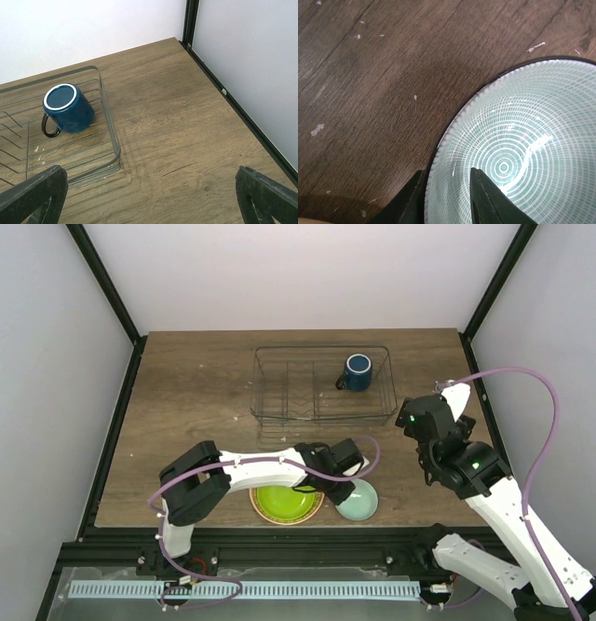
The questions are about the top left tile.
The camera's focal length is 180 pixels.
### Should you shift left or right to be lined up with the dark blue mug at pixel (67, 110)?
left

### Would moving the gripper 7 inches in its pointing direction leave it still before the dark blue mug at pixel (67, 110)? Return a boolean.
true

